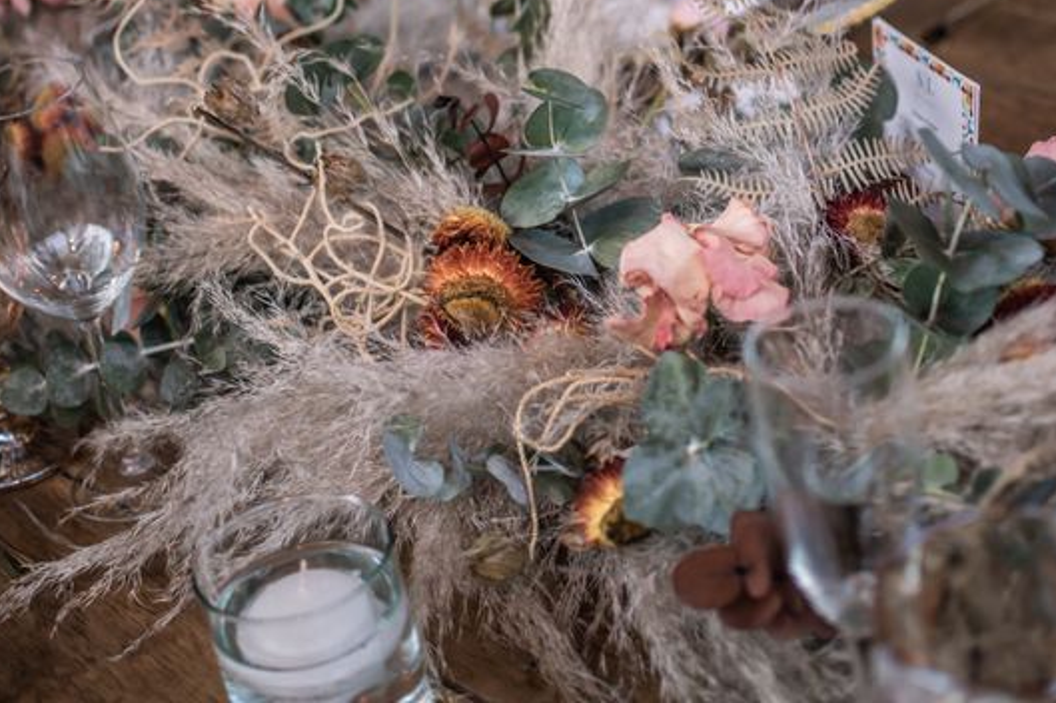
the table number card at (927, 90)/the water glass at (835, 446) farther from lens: table number card
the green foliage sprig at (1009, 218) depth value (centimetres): 126
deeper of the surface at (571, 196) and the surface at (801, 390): surface at (571, 196)
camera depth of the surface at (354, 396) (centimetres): 130
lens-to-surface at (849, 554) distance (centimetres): 111
